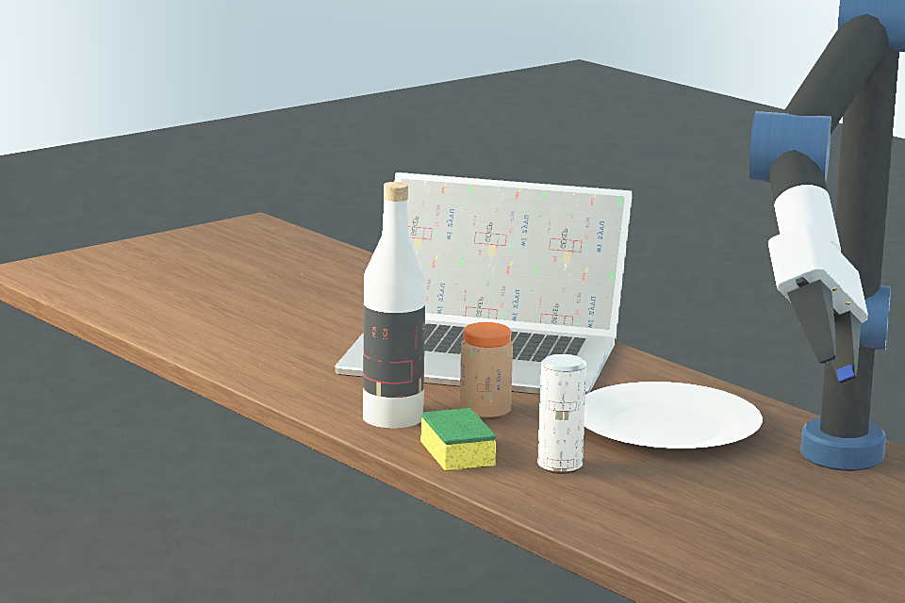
Prompt: What depth would a depth sensor at the camera report for pixel (386, 513)?
Response: ~4.83 meters

Prompt: What depth would a depth sensor at the camera report for the can at (562, 414)?
Response: ~2.69 meters

Prompt: What depth would a depth sensor at the camera report for the laptop at (515, 271)?
Response: ~3.21 meters

Prompt: What depth would a depth sensor at the camera report for the plate at (669, 415)?
Response: ~2.90 meters

Prompt: What depth would a depth sensor at the camera report for the sponge at (458, 439)?
Response: ~2.71 meters

Prompt: What depth would a depth sensor at the camera report for pixel (641, 395)?
Response: ~2.95 meters

